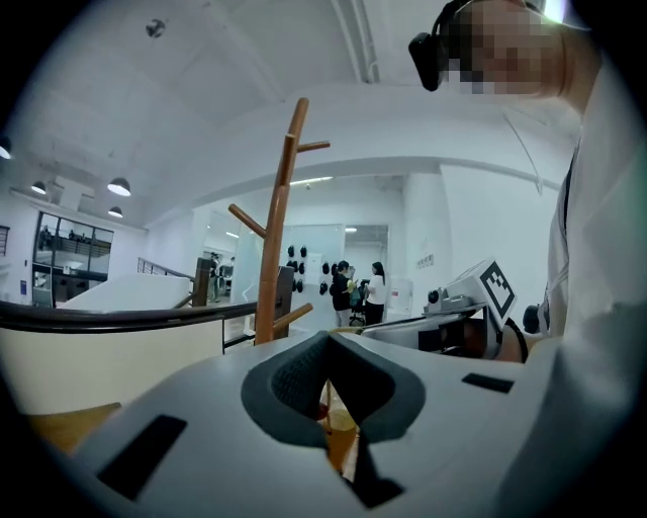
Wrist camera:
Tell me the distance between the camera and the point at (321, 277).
I'd say 321 centimeters.
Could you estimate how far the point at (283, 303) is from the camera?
121 centimeters or so.
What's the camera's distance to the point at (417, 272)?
Approximately 170 centimeters.
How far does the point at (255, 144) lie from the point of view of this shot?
It's about 154 centimeters away.
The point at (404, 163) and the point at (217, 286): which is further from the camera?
The point at (217, 286) is deeper.
